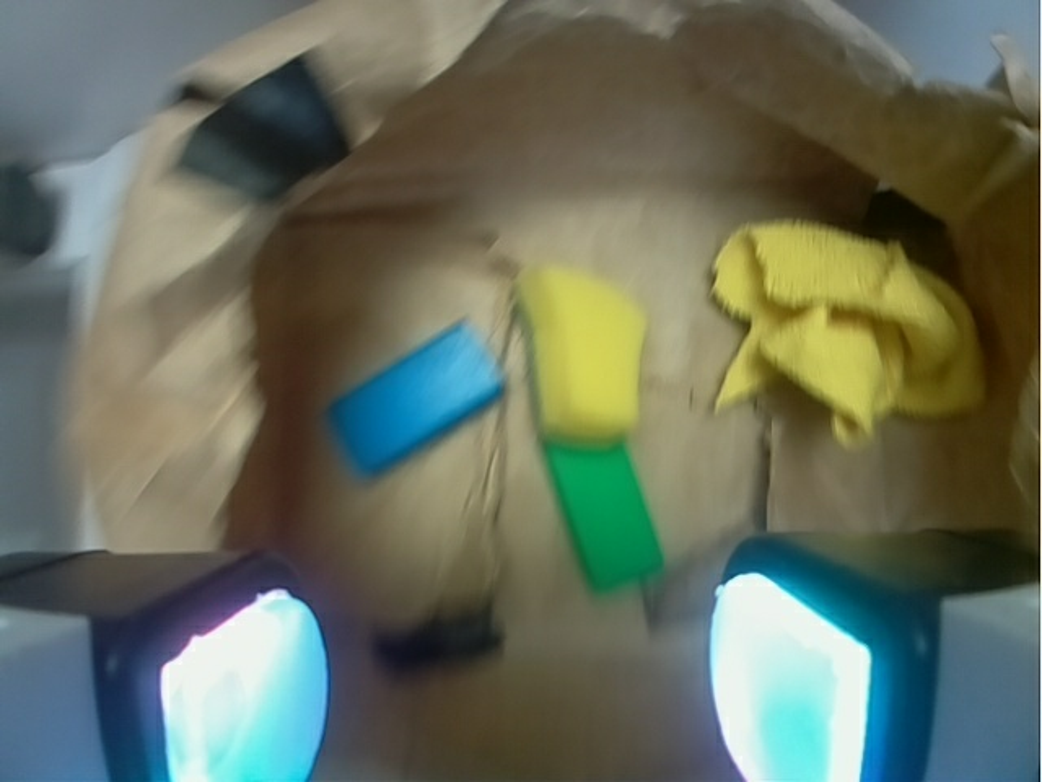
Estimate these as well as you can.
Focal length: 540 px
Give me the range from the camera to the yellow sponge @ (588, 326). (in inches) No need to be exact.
7 in

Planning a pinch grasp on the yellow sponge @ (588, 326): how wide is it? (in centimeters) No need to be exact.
3 cm

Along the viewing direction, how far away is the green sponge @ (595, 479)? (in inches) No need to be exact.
7 in

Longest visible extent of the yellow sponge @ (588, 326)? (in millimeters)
57 mm

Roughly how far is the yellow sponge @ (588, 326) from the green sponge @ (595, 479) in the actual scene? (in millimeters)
55 mm

